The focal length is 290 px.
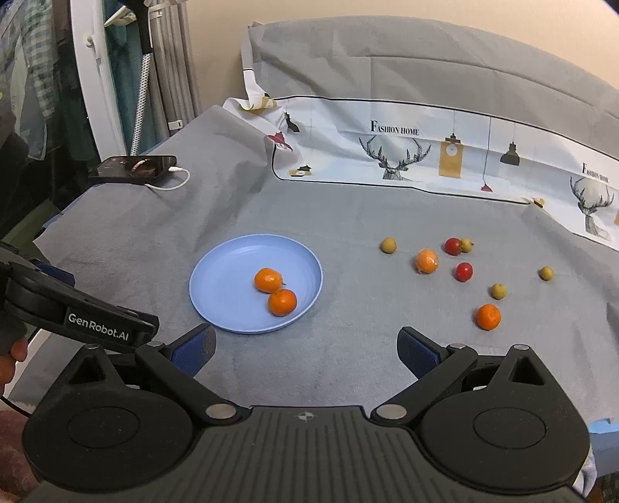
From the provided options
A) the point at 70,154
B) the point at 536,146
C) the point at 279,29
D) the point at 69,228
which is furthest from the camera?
the point at 70,154

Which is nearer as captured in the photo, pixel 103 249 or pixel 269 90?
pixel 103 249

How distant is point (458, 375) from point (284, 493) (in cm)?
5.8

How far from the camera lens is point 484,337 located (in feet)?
1.151

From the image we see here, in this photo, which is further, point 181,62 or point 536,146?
point 181,62

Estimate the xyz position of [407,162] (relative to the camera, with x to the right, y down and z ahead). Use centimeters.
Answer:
(26.3, -25.7, 70.8)

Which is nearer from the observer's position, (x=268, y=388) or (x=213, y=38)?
(x=268, y=388)

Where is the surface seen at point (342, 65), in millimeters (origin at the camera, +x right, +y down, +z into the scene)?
(90, -502, 626)

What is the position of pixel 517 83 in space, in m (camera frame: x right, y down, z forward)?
(0.521, -0.439, 0.479)

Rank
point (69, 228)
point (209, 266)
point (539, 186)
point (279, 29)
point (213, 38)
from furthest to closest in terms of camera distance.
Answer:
point (213, 38) > point (279, 29) > point (539, 186) > point (209, 266) > point (69, 228)

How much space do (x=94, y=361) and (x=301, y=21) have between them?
2.888 ft

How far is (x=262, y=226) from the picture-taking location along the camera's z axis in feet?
1.836

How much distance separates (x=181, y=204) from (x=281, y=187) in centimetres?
29.0

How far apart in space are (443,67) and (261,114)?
477 mm

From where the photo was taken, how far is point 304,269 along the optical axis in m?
0.454

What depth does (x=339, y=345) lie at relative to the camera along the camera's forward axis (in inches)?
14.35

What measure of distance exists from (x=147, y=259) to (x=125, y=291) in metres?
0.061

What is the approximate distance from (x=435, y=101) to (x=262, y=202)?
49.9cm

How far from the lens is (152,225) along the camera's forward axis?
386 millimetres

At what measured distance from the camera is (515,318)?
1.202 feet

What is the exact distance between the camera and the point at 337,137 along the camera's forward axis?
725 mm

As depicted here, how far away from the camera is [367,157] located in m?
0.737

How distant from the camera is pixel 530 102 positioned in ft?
1.591
